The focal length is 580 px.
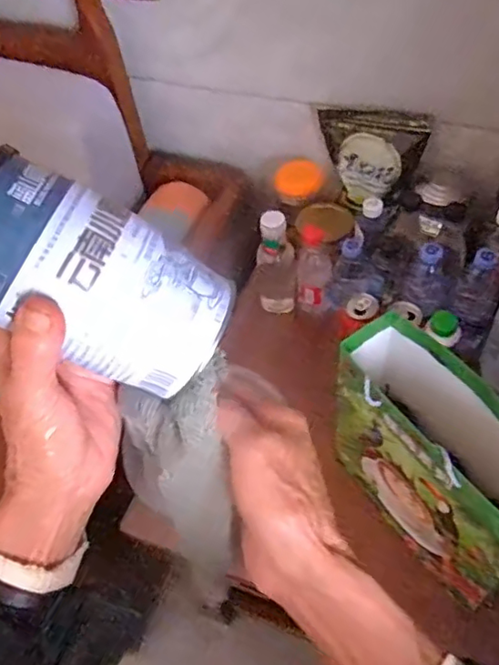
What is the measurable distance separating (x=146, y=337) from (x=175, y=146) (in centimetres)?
97.6

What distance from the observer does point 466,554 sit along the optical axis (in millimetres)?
619

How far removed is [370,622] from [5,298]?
0.718 feet

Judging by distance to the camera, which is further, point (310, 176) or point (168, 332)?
point (310, 176)

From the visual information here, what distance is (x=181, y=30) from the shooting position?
3.385ft

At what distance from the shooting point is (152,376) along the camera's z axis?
28.7 centimetres

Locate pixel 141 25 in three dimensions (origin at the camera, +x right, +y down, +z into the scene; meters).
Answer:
(-0.196, -0.558, 1.033)

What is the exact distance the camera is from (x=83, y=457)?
0.991ft

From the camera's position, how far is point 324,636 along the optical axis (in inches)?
10.79

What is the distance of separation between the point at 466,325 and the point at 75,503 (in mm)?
686

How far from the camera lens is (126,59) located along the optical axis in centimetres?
107.3

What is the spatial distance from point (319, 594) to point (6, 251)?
0.21 meters

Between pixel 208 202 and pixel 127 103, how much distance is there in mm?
250

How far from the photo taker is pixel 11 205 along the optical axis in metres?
0.25

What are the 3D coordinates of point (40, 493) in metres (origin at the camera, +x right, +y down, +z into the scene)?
(-0.103, 0.079, 0.291)

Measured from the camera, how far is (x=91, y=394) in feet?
1.08

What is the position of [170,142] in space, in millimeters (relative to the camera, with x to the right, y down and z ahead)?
(-160, -388, 1164)

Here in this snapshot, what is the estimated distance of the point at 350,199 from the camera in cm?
103.6

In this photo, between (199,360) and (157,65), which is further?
(157,65)

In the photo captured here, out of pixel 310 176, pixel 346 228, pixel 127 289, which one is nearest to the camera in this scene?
pixel 127 289

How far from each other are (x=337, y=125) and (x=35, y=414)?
2.861 feet

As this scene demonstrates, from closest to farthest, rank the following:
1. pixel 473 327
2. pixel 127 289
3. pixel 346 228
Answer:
pixel 127 289
pixel 473 327
pixel 346 228
